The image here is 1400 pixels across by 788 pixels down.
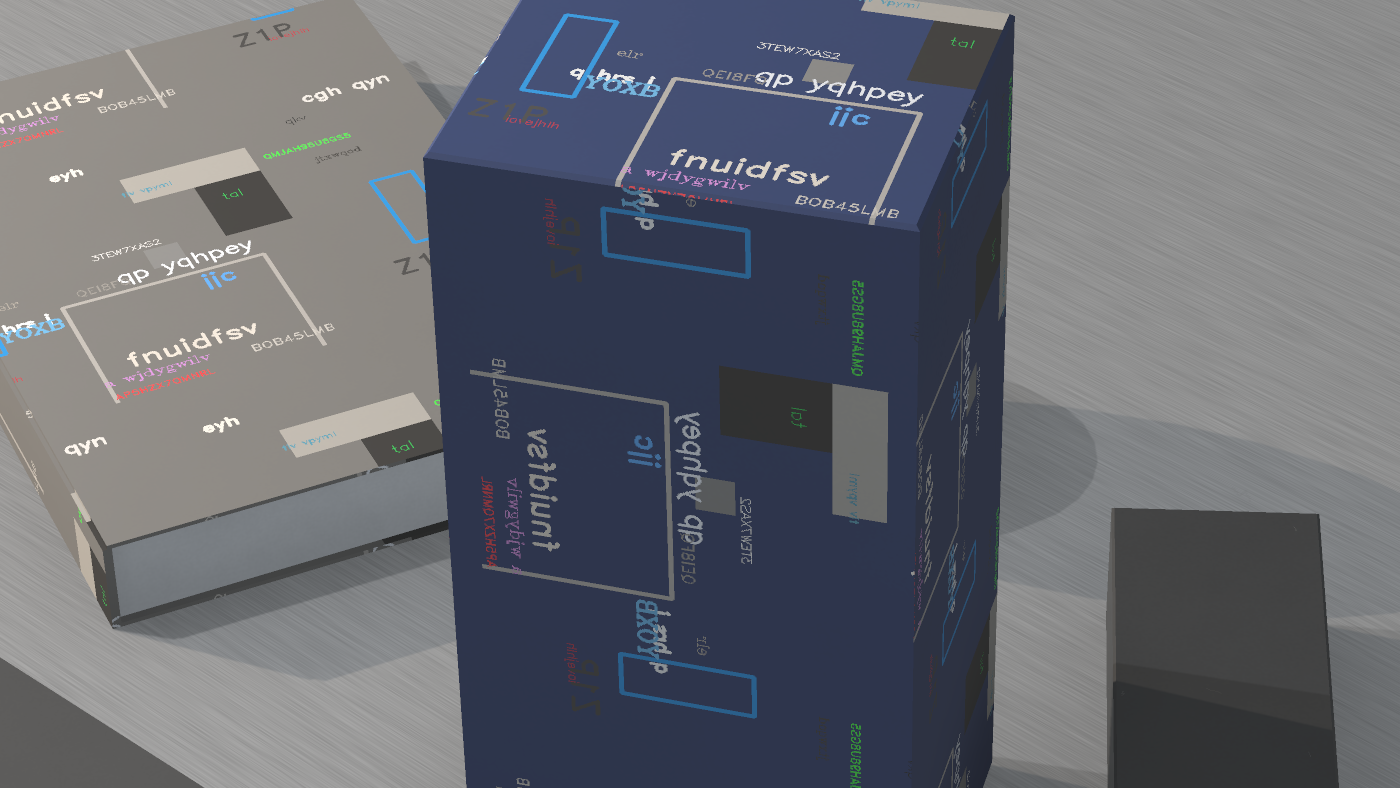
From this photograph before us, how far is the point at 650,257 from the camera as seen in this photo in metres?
0.715

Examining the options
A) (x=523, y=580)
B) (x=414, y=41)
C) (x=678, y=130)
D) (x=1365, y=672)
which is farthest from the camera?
(x=414, y=41)

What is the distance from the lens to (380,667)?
34.73 inches

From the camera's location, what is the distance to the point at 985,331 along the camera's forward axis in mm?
770

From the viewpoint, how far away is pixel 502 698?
0.785 meters

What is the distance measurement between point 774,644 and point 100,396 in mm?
222

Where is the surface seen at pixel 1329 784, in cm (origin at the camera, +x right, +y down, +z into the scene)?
(11.9, 7.4, 80.4)

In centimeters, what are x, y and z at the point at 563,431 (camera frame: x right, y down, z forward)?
(-2.4, 0.7, 74.3)

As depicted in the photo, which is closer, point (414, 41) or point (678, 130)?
point (678, 130)

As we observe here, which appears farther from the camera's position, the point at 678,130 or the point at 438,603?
the point at 438,603

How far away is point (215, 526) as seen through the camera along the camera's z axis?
35.15 inches

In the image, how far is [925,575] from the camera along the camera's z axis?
0.750m

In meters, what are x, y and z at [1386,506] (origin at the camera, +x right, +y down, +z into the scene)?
(0.148, 0.024, 0.919)

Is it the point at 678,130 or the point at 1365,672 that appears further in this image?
the point at 1365,672

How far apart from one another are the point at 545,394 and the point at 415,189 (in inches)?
9.93

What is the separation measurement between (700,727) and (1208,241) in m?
0.272

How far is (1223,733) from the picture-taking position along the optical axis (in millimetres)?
817

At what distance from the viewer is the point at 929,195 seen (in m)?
0.703

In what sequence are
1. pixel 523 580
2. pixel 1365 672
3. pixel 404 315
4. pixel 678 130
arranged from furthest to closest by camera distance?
pixel 404 315
pixel 1365 672
pixel 523 580
pixel 678 130

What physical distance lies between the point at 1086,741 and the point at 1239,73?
0.836 feet

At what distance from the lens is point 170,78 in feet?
3.360

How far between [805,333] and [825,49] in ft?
0.183

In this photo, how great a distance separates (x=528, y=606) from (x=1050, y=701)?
145mm
